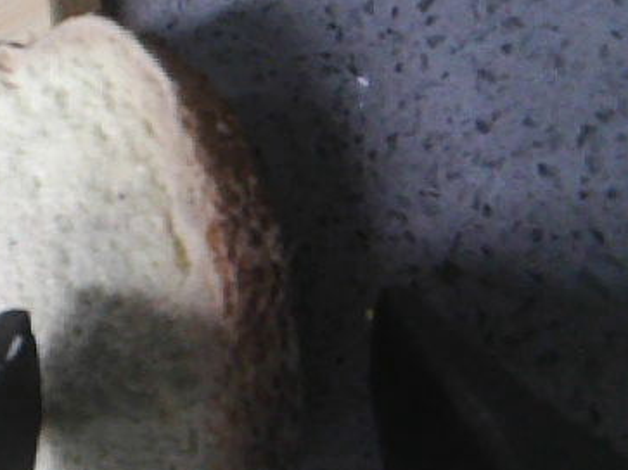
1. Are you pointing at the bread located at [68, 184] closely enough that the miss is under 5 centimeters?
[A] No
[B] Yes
[B] Yes
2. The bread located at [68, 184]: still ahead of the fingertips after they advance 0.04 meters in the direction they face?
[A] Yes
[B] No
[B] No
